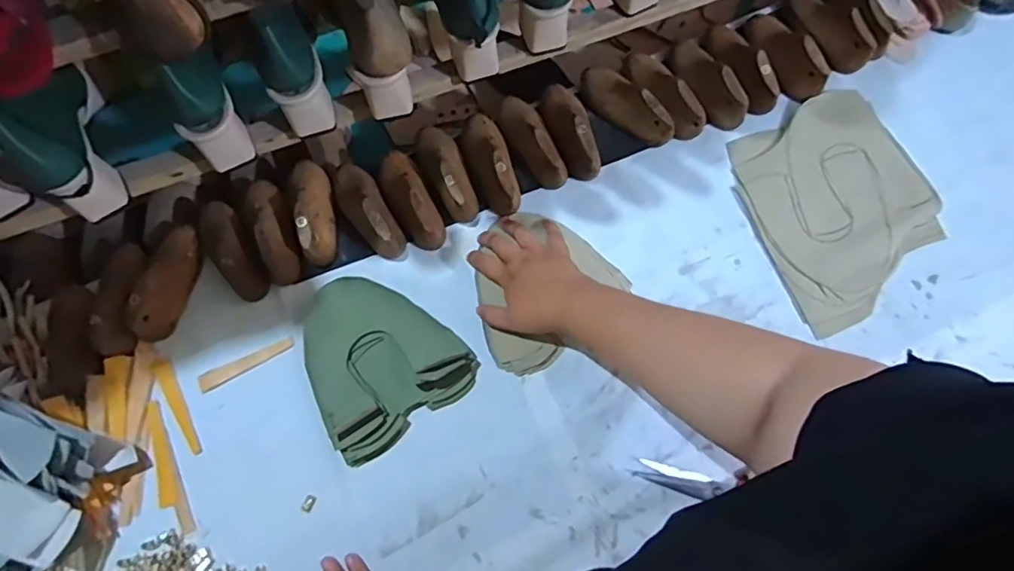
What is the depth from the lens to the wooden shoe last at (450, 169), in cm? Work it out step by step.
Edge pixels: (423, 128), (469, 222)
True span across the line of sight: about 12.7 cm
Span in pixels = sqrt((469 - 423)^2 + (222 - 128)^2) = 105 px
Focal length: about 560 px
Depth = focal length * true span / span in pixels = 560 * 12.7 / 105 = 67.7 cm
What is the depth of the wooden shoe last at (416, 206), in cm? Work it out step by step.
Edge pixels: (386, 155), (437, 249)
True span across the line of sight: about 12.8 cm
Span in pixels = sqrt((437 - 386)^2 + (249 - 155)^2) = 107 px
Depth = focal length * true span / span in pixels = 560 * 12.8 / 107 = 67.0 cm
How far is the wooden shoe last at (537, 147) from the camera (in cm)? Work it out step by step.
Edge pixels: (506, 96), (555, 189)
True span across the line of sight: about 12.9 cm
Span in pixels = sqrt((555 - 506)^2 + (189 - 96)^2) = 105 px
Depth = focal length * true span / span in pixels = 560 * 12.9 / 105 = 68.8 cm
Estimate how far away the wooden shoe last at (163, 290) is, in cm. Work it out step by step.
Edge pixels: (195, 229), (138, 339)
True span across the line of sight: about 14.3 cm
Span in pixels = sqrt((195 - 138)^2 + (339 - 229)^2) = 124 px
Depth = focal length * true span / span in pixels = 560 * 14.3 / 124 = 64.6 cm
